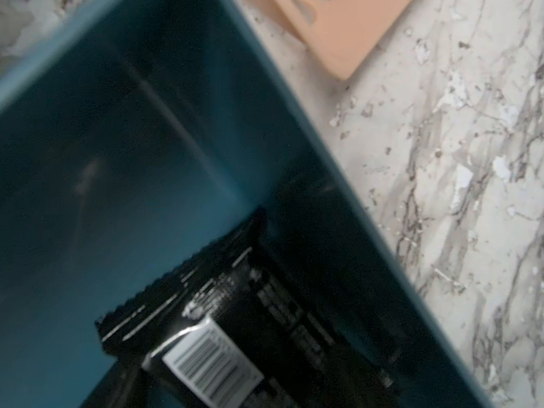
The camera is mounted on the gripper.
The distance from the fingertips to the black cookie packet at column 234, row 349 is 1.0 centimeters.
